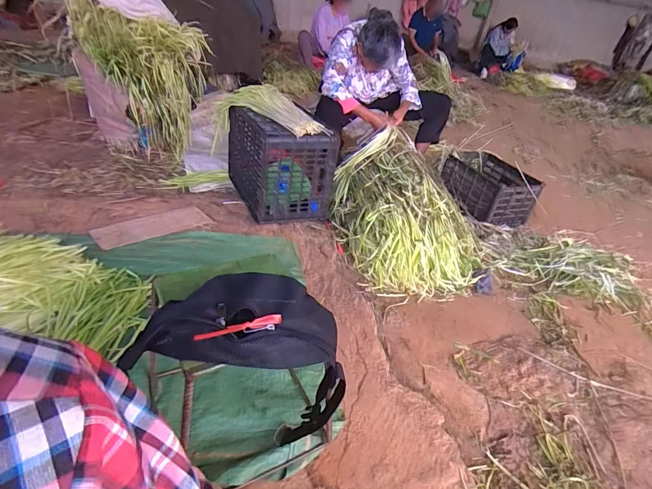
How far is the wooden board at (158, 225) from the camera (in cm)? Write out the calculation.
Opposite edges: (94, 241), (205, 213)
Real span: about 37.4 cm
Span in the image = sqrt((205 - 94)^2 + (241 - 213)^2) = 114 px
Focal length: about 370 px
Depth = focal length * real span / span in the image = 370 * 37.4 / 114 = 121.4 cm
